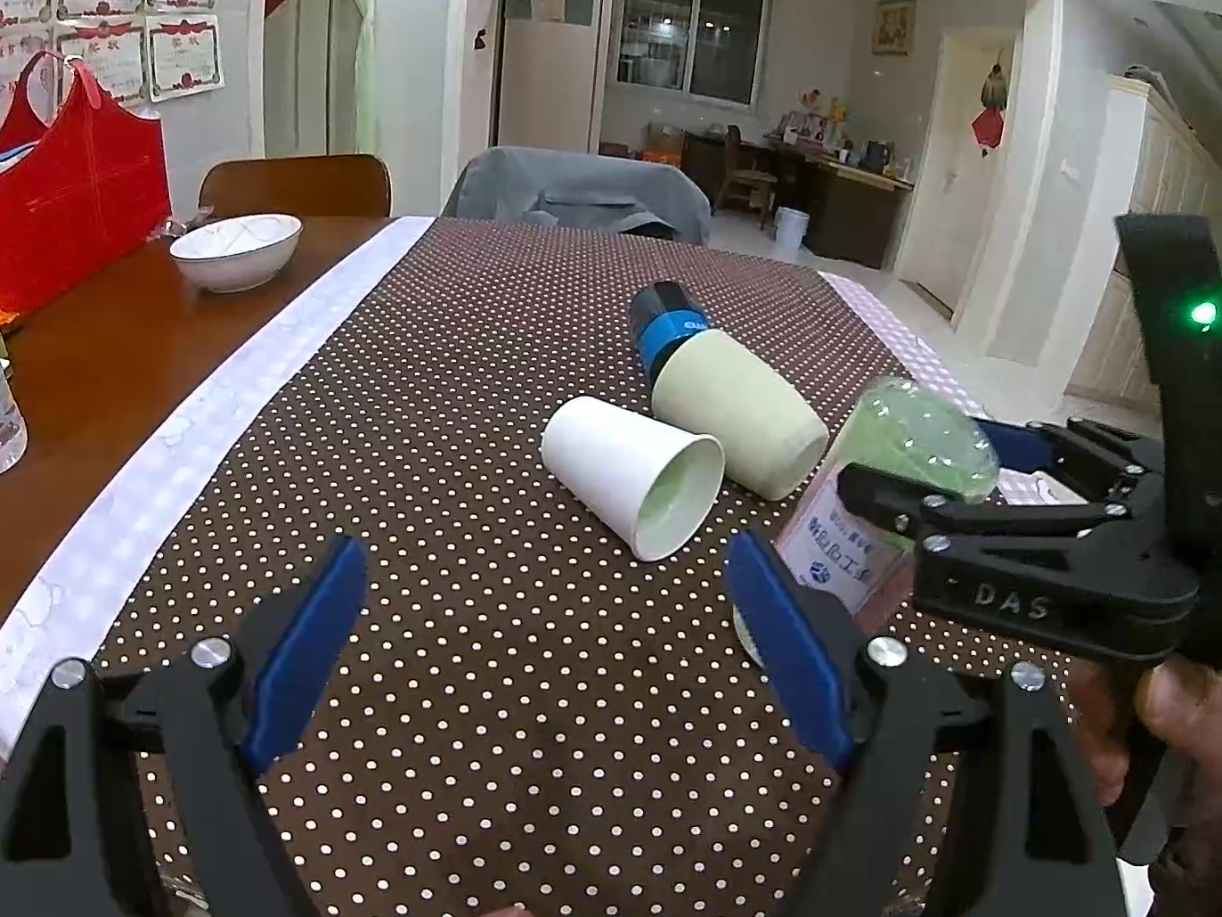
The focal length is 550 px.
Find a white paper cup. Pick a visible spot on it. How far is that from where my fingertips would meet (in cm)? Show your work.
Where the fingertips would meet: pixel (543, 537), depth ≈ 13.1 cm
White paper cup: pixel (631, 477), depth ≈ 26.4 cm
Ahead = object depth − fingertip depth = 26.4 − 13.1 = 13.3 cm
Right of the fingertips ≈ 4.2 cm
Down from the fingertips ≈ 0.5 cm
Distance = √(ahead² + right² + down²) = √(13.3² + 4.2² + 0.5²) = 14.0 cm
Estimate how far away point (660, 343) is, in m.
0.40
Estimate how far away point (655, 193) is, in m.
1.00
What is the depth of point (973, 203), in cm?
276.3
